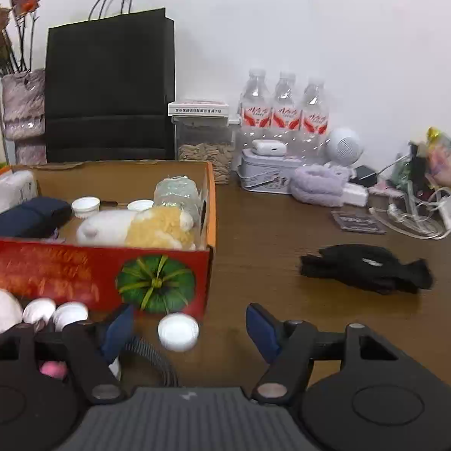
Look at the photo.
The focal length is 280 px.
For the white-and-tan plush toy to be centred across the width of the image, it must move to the right.
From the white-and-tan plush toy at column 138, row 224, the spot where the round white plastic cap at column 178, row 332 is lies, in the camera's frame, 3.7 cm to the right, 8.1 cm down and 5.0 cm back.
